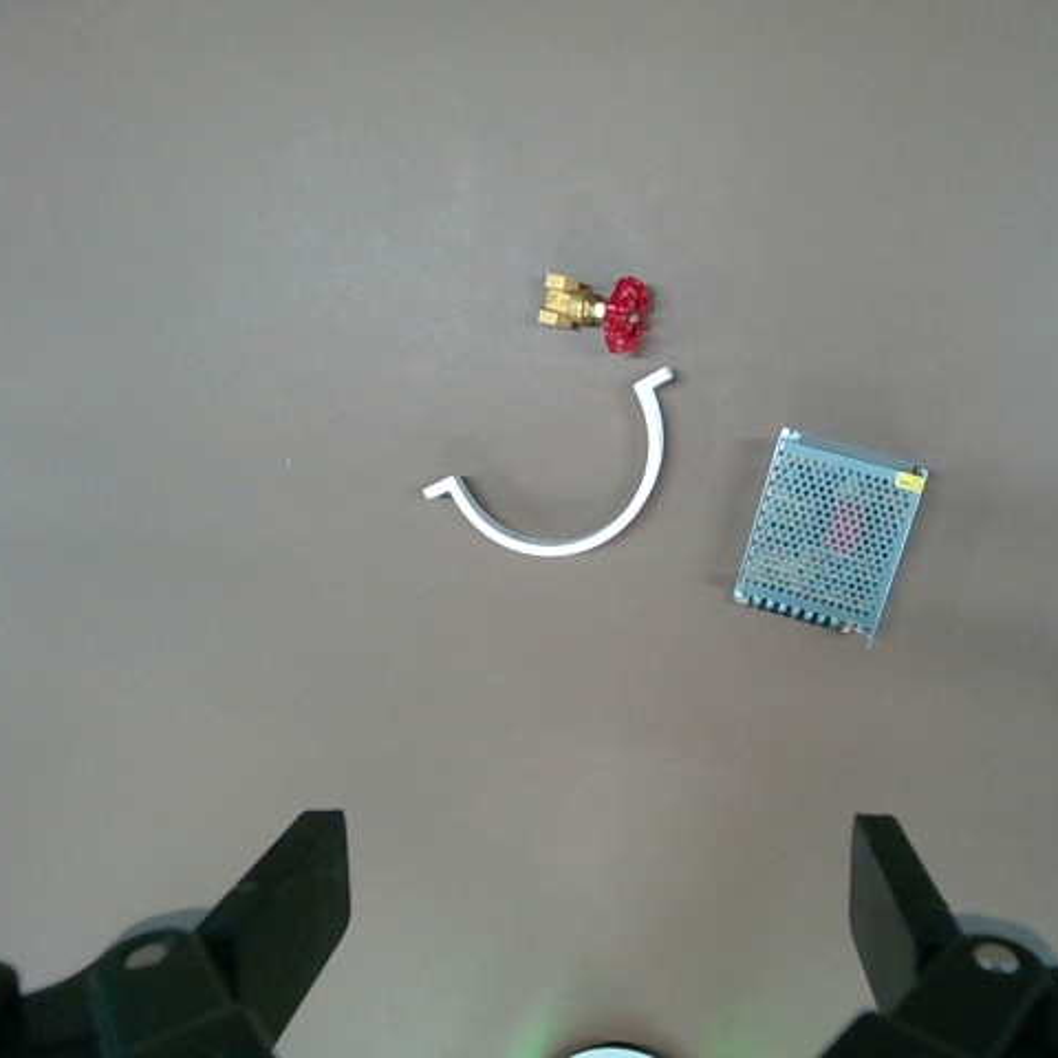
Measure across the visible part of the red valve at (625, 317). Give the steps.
True span ≈ 5.0 cm
Edges: (617, 354), (635, 279)
Apparent span = √((635 - 617)² + (354 - 279)²) = 77 px
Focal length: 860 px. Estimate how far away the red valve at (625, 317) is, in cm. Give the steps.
Distance = focal length · true span / apparent span = 860 · 5.0 / 77 = 55.8 cm
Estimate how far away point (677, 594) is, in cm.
63.8
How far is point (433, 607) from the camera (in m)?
0.66
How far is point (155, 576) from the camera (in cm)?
67.9
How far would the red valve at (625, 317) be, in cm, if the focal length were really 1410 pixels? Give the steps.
Distance = focal length · true span / apparent span = 1410 · 5.0 / 77 = 91.6 cm
